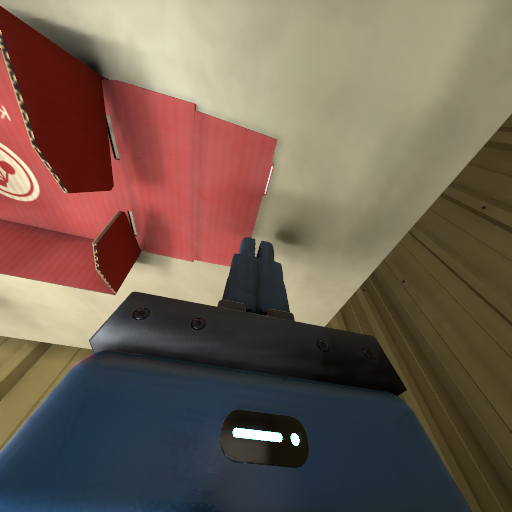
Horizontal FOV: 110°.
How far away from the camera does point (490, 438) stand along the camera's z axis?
0.497m

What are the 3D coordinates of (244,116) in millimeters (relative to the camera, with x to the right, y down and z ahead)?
(-9, -109, 141)

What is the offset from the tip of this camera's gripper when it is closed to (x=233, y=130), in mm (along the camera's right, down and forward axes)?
(-17, -99, -9)

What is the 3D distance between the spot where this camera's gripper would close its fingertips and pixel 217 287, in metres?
0.143

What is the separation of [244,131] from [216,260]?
0.479ft

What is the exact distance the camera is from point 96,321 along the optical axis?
1.211 ft

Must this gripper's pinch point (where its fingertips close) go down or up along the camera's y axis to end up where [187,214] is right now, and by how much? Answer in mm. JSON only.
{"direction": "up", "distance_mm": 43}

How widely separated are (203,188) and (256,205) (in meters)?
0.055

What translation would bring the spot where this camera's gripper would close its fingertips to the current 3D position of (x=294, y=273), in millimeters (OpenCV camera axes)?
(54, 26, 91)

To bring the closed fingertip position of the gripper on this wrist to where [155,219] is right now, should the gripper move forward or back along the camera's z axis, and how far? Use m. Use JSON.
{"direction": "forward", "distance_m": 0.048}

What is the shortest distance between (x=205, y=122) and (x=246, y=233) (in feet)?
0.348

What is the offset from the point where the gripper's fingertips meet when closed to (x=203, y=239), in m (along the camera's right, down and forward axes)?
(-0.062, -0.018, 0.062)

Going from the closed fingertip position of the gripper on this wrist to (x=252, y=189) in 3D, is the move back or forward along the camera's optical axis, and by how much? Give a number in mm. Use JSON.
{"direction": "forward", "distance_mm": 20}

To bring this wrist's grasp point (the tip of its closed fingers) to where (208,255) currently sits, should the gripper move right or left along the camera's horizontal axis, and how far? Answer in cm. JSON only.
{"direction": "left", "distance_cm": 6.0}

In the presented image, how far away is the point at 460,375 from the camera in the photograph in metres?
0.586

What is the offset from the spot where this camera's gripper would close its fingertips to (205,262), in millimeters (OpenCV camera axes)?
(-67, 11, 89)

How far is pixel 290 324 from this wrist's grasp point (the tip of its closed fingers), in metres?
0.092

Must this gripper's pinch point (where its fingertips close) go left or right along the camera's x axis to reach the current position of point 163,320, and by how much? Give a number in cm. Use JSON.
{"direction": "left", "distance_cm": 2.8}

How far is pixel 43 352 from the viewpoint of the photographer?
0.474 m

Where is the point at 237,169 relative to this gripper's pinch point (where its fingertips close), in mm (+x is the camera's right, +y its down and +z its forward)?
(-15, -77, 9)
